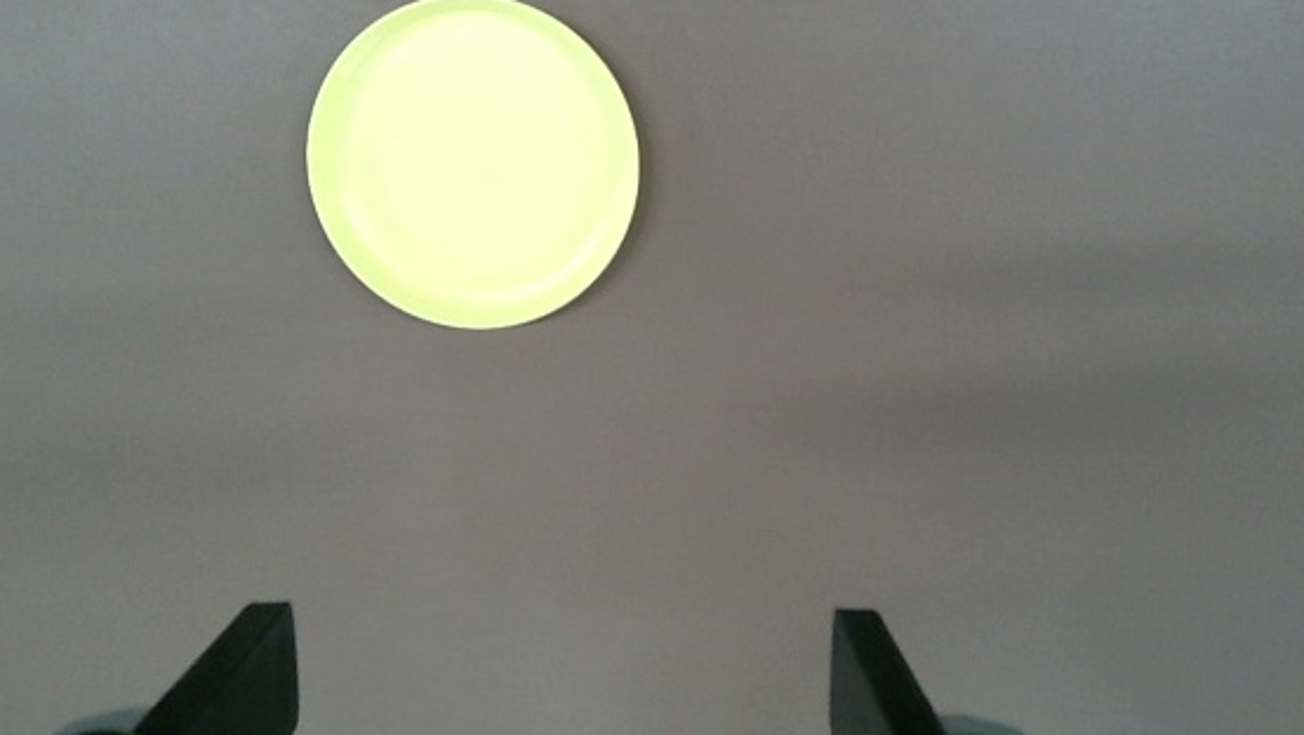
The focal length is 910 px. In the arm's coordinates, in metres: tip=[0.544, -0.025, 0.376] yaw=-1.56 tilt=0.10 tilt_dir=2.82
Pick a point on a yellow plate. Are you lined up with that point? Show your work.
Yellow plate: at (474, 144)
Spot straight below the gripper: (630, 268)
Gap right in the image ~ -0.087 m
Gap up in the image ~ 0.071 m
Image right, in the arm's axes = (cos(yaw), sin(yaw)) = (cos(-1.56), sin(-1.56)) = (0.011, -1.000)
Image up, in the arm's axes = (-sin(yaw), cos(yaw)) = (1.000, 0.011)
Move = gap right * image right + gap up * image up = -0.087 * (0.011, -1.000) + 0.071 * (1.000, 0.011) = (0.070, 0.088) m
New position = tip + move = (0.544, -0.025) + (0.070, 0.088) = (0.614, 0.063) m
Distance to move = sqrt(0.070**2 + 0.088**2) = 0.112 m
Lined up (within 0.02 m)? 0.112 >= 0.02, so no
